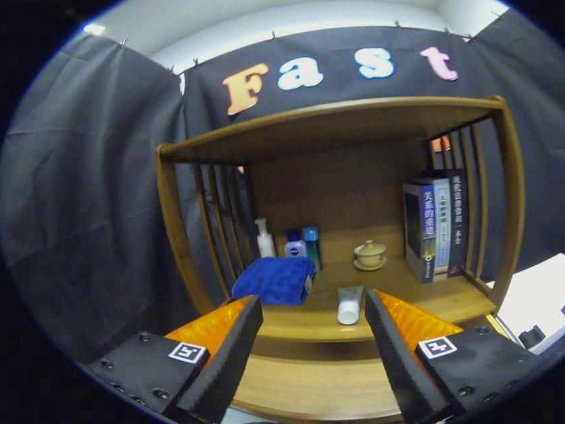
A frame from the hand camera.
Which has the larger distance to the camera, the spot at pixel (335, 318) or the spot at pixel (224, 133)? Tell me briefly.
the spot at pixel (335, 318)
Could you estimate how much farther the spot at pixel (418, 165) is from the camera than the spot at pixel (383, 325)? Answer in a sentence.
The gap is 42.4 centimeters.
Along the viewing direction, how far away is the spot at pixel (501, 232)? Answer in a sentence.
The depth is 68.8 centimeters.
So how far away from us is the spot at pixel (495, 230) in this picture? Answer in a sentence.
That's 70.1 centimeters.
